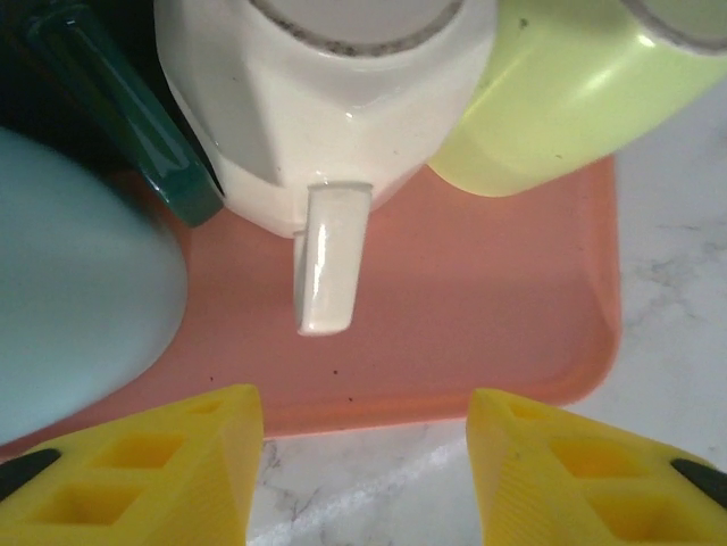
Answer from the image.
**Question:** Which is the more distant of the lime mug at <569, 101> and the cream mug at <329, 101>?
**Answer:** The lime mug

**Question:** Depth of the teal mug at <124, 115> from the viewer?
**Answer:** Roughly 10.5 cm

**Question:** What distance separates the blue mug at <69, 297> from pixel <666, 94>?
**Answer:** Roughly 14.6 cm

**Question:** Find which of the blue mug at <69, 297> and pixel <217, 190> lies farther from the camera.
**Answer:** Pixel <217, 190>

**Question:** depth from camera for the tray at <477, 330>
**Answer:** Roughly 19.5 cm

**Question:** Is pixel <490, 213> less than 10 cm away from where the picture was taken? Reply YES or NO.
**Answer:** NO

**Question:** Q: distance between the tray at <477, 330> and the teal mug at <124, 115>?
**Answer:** Roughly 15.4 cm

